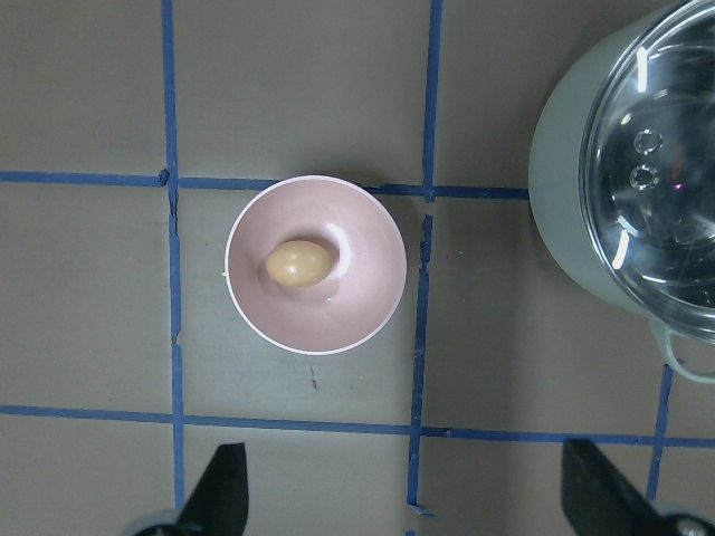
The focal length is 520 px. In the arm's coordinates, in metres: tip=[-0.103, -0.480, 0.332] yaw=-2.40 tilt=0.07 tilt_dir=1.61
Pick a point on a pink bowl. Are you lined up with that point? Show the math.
Pink bowl: at (329, 317)
Spot straight below the gripper: (389, 287)
Gap right in the image ≈ -0.055 m
Gap up in the image ≈ -0.034 m
Image right, in the arm's axes = (cos(yaw), sin(yaw)) = (cos(-2.40), sin(-2.40)) = (-0.737, -0.675)
Image up, in the arm's axes = (-sin(yaw), cos(yaw)) = (0.675, -0.737)
Move = gap right · image right + gap up · image up = -0.055 · (-0.737, -0.675) + (-0.034) · (0.675, -0.737) = (0.018, 0.062) m
Goal = tip + move = (-0.103, -0.480) + (0.018, 0.062) = (-0.085, -0.418) m
Distance to move = √(0.018² + 0.062²) = 0.065 m
Lined up (within 0.02 m)? 0.065 ≥ 0.02, so no
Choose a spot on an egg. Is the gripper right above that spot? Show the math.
Egg: at (298, 262)
Spot straight below the gripper: (389, 287)
Gap right in the image ≈ -0.080 m
Gap up in the image ≈ 0.018 m
Image right, in the arm's axes = (cos(yaw), sin(yaw)) = (cos(-2.40), sin(-2.40)) = (-0.737, -0.675)
Image up, in the arm's axes = (-sin(yaw), cos(yaw)) = (0.675, -0.737)
Move = gap right · image right + gap up · image up = -0.080 · (-0.737, -0.675) + 0.018 · (0.675, -0.737) = (0.071, 0.041) m
Goal = tip + move = (-0.103, -0.480) + (0.071, 0.041) = (-0.032, -0.439) m
Distance to move = √(0.071² + 0.041²) = 0.082 m
Lined up (within 0.02 m)? 0.082 ≥ 0.02, so no
